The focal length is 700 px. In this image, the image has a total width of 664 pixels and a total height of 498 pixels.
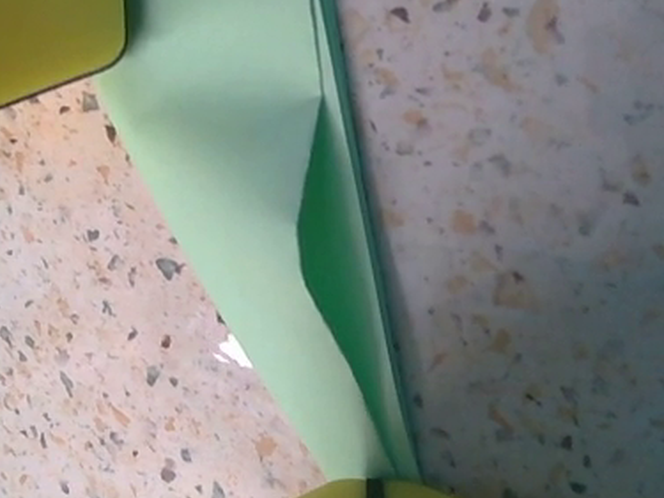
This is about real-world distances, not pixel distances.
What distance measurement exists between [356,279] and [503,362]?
2.1 cm

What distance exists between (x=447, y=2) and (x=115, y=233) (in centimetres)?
6.0

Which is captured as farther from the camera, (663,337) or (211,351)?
(211,351)

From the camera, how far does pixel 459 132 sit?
7.9 cm

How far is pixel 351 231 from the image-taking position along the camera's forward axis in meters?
0.087

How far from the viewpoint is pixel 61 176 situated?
0.109 meters

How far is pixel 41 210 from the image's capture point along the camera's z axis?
113 millimetres

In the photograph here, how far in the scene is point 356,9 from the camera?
0.082 m

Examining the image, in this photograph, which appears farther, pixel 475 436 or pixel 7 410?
pixel 7 410

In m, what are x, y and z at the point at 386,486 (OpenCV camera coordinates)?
(0.007, 0.030, 0.086)

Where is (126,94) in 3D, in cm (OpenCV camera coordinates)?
(-2.9, -2.2, 9.9)

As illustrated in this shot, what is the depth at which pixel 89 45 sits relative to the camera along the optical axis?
0.087 metres

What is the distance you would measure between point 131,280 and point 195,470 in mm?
31

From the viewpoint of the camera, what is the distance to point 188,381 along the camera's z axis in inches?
4.17

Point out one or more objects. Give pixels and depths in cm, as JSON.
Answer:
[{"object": "folded paper", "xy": [252, 167], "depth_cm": 9.2}]

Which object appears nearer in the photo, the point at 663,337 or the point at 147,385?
the point at 663,337

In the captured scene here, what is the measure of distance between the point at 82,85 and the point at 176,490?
2.53 inches

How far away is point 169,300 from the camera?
104 millimetres
